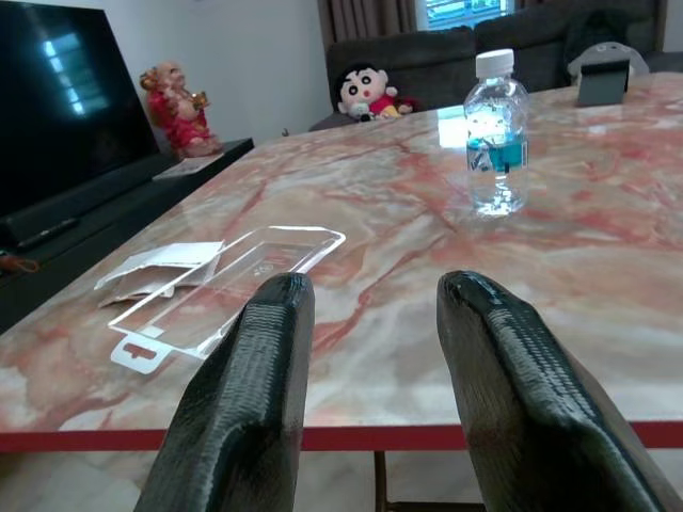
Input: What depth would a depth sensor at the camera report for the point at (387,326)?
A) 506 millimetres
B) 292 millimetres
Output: B)
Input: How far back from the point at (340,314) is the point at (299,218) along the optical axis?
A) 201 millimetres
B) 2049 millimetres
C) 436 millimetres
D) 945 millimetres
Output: A)
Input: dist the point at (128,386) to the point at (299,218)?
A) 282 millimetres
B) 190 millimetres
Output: A)
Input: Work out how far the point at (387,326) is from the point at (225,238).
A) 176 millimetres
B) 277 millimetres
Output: B)
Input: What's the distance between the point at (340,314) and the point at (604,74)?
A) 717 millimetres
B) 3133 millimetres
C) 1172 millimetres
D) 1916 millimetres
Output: A)
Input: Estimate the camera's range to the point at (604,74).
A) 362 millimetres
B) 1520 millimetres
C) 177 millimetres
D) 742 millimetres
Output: D)
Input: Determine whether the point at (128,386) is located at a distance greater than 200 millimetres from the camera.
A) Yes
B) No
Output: A)
